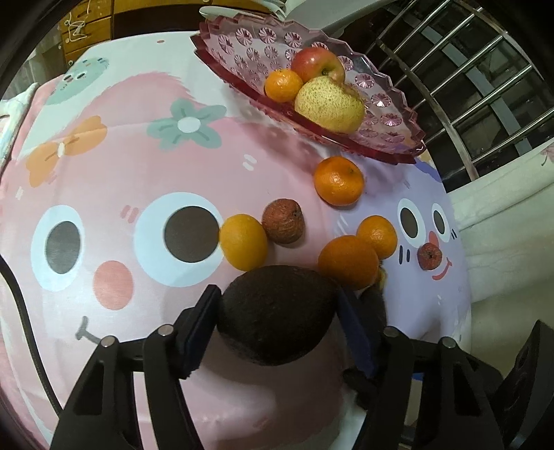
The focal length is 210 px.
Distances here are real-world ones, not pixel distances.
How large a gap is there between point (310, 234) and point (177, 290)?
0.111 meters

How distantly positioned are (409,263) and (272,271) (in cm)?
18.7

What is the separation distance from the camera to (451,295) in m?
0.238

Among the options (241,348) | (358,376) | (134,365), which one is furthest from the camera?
(358,376)

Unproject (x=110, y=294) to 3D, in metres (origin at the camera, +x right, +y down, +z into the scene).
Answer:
(-0.112, 0.041, 0.109)

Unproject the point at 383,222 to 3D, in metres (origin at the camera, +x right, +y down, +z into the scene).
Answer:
(0.093, -0.011, 0.167)

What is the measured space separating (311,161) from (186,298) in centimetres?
16.3

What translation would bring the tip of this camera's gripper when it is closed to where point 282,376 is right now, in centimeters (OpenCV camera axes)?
(0.5, 7.1, 0.3)

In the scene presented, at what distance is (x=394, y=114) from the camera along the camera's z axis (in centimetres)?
21.6

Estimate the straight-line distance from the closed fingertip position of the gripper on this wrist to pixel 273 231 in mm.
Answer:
40

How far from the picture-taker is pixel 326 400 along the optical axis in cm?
13.7

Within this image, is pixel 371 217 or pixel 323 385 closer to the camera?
pixel 323 385

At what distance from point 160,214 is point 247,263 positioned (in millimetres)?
73

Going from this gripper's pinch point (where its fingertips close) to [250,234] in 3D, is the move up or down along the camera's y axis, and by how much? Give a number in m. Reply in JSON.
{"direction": "up", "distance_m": 0.035}

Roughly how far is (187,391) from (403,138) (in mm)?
306

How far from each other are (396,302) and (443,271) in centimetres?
13.5

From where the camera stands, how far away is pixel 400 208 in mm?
232

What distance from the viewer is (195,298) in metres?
0.130

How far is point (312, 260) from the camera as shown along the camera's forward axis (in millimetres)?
168

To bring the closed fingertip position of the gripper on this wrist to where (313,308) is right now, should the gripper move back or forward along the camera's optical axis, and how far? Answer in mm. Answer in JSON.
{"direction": "back", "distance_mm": 32}

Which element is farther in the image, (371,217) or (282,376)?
(371,217)

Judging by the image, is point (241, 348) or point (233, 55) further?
point (233, 55)

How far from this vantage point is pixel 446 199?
30.7 cm

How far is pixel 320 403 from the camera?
0.442ft

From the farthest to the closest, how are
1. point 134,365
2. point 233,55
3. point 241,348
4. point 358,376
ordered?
1. point 233,55
2. point 358,376
3. point 241,348
4. point 134,365

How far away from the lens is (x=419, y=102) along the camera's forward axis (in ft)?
1.401

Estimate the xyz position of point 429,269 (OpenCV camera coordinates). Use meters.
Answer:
(0.185, 0.041, 0.206)
